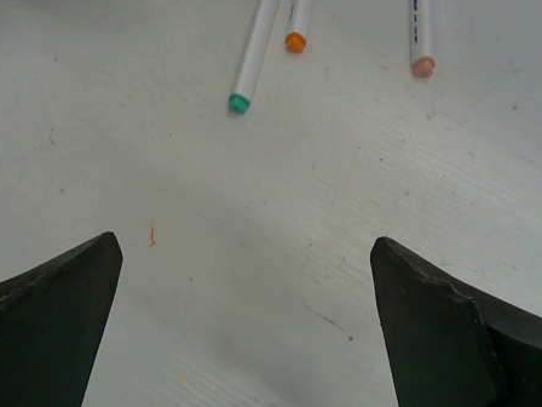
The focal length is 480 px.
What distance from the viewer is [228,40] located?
0.962 feet

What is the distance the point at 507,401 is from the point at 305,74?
238 mm

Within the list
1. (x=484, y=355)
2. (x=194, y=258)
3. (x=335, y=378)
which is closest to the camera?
(x=484, y=355)

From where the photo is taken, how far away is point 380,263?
142 millimetres

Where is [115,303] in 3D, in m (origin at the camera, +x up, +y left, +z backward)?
(-0.055, 0.086, -0.260)

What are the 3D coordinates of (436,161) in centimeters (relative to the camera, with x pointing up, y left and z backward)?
(2.3, -9.2, -26.4)

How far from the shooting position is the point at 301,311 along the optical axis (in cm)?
25.1

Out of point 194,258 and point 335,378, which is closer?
point 335,378

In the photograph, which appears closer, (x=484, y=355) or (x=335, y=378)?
(x=484, y=355)

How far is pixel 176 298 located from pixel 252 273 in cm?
4.4

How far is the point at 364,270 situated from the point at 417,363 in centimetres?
14.5

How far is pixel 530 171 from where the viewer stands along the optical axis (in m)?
0.258

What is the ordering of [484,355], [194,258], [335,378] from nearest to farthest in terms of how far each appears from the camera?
[484,355], [335,378], [194,258]

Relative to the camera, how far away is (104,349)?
25.5 cm

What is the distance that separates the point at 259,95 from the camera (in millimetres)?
283

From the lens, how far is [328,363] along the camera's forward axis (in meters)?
0.243

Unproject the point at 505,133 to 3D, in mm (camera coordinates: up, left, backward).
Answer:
(39, -131, -264)

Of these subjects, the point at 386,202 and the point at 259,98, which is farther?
the point at 259,98

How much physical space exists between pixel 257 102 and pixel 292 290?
0.111 metres

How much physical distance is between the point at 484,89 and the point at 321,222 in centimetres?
12.2

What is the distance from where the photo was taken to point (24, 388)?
0.306 ft

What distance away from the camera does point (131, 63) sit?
0.969 feet

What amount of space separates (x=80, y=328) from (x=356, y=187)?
177 mm
